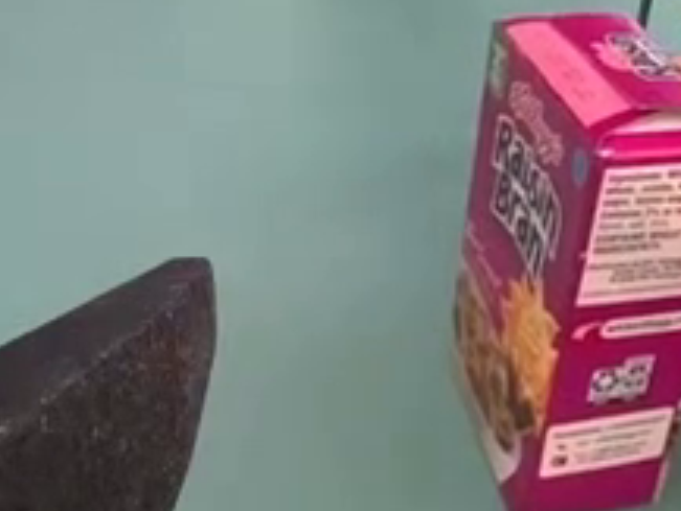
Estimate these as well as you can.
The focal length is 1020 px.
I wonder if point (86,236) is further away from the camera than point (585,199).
yep
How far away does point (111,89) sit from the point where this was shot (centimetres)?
about 48.1 cm
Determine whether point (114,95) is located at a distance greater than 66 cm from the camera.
nope
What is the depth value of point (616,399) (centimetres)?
about 26.7 cm
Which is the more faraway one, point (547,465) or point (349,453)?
point (349,453)
